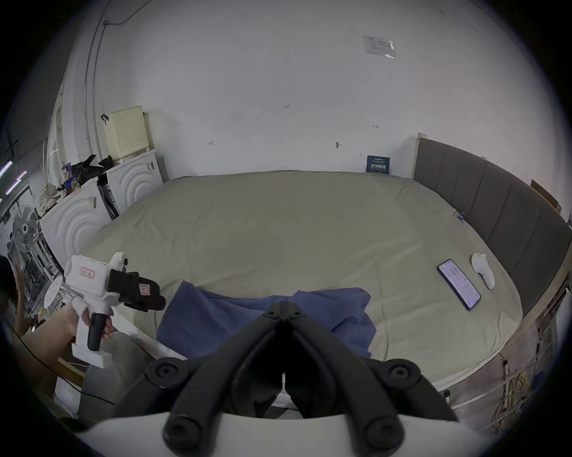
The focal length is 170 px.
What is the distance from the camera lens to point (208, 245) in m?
0.489

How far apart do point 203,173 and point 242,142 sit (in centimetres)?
47.5

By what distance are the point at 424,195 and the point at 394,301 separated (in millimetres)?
693

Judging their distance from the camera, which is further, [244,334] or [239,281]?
[239,281]

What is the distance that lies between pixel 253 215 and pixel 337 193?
0.402 m

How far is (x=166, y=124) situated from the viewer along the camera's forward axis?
110.9 centimetres

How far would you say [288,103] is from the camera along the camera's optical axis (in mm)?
940

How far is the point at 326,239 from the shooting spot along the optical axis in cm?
48.3

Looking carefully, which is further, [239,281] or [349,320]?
[239,281]

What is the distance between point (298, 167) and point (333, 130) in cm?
37.1

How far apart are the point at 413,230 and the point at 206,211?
0.815 meters

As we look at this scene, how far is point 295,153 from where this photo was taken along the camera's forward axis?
1.135m

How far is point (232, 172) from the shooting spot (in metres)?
1.296

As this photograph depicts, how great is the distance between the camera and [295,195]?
765 millimetres

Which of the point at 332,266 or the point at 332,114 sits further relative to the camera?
the point at 332,114

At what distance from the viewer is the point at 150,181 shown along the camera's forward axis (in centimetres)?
116.7

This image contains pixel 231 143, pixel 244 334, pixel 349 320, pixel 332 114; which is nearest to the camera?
pixel 244 334

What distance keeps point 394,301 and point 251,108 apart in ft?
4.349

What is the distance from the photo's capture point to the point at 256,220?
599 millimetres

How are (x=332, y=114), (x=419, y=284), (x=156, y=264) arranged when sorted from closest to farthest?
(x=419, y=284) < (x=156, y=264) < (x=332, y=114)

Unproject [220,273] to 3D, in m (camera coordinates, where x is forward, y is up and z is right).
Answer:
(0.397, -0.112, -0.166)

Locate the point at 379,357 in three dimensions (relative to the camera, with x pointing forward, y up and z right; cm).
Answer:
(21.1, -22.6, 16.4)

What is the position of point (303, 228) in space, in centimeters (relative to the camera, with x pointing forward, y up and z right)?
(53.4, 0.0, 5.4)
